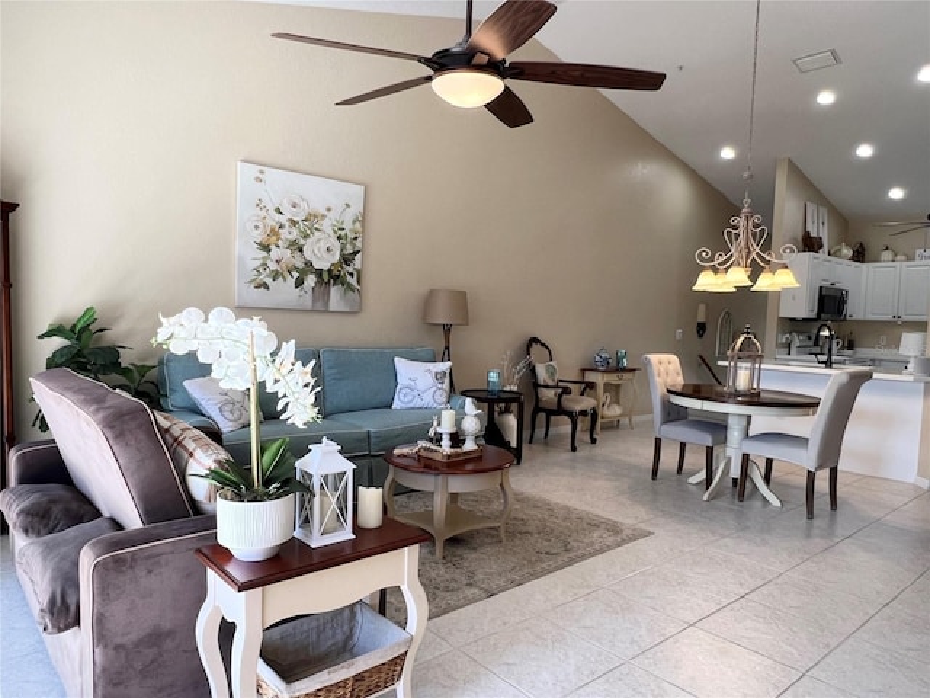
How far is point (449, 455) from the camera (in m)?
3.176
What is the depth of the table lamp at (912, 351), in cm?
486.3
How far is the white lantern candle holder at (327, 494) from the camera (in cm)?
172.9
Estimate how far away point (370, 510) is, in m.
1.815
